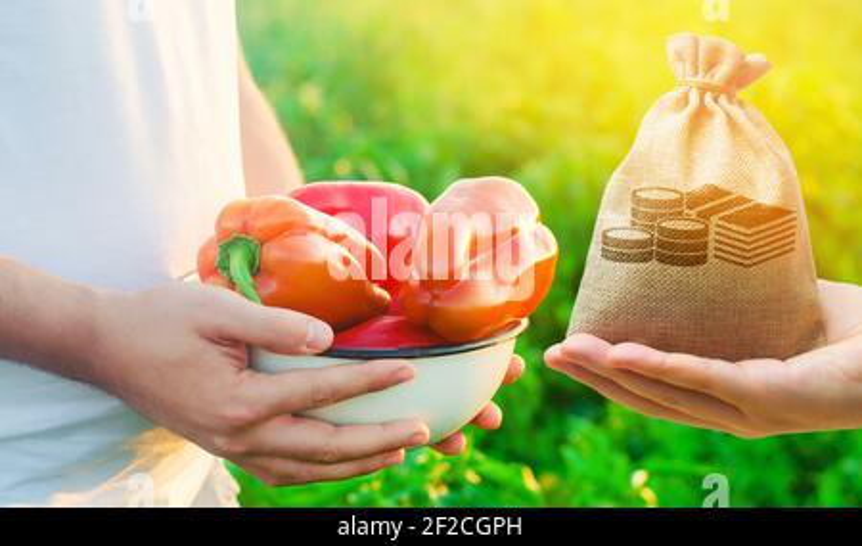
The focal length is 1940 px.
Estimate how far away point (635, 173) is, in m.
1.22
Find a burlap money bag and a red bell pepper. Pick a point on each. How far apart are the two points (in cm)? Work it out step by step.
Burlap money bag: at (703, 223), depth ~ 118.7 cm
Red bell pepper: at (294, 261), depth ~ 109.5 cm
Gap across the image ~ 24.5 cm
Depth gap = 118.7 - 109.5 = 9.2 cm
Distance = sqrt(gap across the image**2 + depth gap**2) = sqrt(24.5**2 + 9.2**2) = 26.2 cm
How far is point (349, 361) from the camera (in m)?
1.08
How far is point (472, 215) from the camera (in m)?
1.14
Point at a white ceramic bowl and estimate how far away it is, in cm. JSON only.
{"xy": [422, 395], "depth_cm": 110.2}
